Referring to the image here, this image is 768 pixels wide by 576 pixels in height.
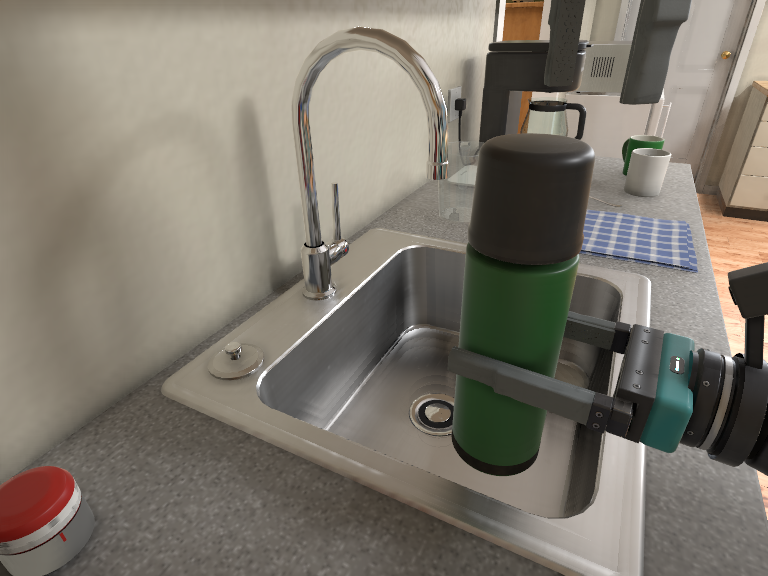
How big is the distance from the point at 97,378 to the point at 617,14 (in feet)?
14.064

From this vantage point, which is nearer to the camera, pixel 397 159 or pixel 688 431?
pixel 688 431

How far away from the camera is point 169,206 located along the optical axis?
52.3 cm

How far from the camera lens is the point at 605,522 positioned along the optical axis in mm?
375

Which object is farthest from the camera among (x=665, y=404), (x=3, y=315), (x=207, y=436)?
(x=207, y=436)

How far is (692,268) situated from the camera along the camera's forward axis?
745mm

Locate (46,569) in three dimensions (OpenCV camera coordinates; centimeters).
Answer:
(-25.8, 21.5, 34.7)

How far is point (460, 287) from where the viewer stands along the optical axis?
85.7 centimetres

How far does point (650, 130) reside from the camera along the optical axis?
9.484 feet

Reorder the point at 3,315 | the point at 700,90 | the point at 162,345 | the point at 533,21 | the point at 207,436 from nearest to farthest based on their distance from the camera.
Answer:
the point at 3,315 → the point at 207,436 → the point at 162,345 → the point at 533,21 → the point at 700,90

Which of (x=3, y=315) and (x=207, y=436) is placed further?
(x=207, y=436)

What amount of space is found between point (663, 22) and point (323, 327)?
0.519 metres

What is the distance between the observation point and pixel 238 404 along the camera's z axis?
50.3cm

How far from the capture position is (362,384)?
77.8 cm

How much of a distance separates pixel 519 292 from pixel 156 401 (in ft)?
1.408

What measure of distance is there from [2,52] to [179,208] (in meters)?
0.209

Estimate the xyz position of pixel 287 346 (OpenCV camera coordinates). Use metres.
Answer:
(-0.126, 0.076, 0.593)

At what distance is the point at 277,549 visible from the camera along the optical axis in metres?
0.365

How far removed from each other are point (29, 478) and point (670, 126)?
458.5cm

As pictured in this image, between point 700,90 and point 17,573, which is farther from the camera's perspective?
point 700,90

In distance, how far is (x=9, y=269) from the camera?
39.5cm

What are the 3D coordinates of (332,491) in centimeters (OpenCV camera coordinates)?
(-4.6, 18.3, 40.9)

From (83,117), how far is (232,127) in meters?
0.187
